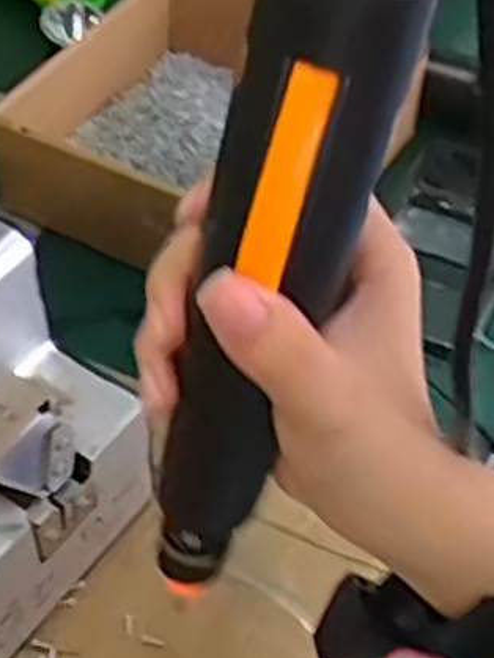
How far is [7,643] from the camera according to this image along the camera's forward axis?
0.415 meters

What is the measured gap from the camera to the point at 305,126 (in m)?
0.228

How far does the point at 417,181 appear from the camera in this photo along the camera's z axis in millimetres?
634

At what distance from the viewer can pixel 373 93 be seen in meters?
0.239

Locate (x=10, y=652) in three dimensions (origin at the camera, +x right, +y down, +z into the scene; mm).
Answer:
(-103, 140, 418)

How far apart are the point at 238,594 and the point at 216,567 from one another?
103 mm

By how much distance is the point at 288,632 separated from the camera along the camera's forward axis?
17.46 inches

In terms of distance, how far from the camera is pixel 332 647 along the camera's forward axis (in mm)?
372

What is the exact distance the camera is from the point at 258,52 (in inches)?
9.30

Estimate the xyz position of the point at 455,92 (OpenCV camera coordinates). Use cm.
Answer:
(12.8, -14.5, 65.8)

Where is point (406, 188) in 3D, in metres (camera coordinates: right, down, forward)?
(0.096, -0.084, 0.632)

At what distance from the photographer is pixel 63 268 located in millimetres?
613

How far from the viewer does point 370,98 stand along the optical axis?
0.787ft
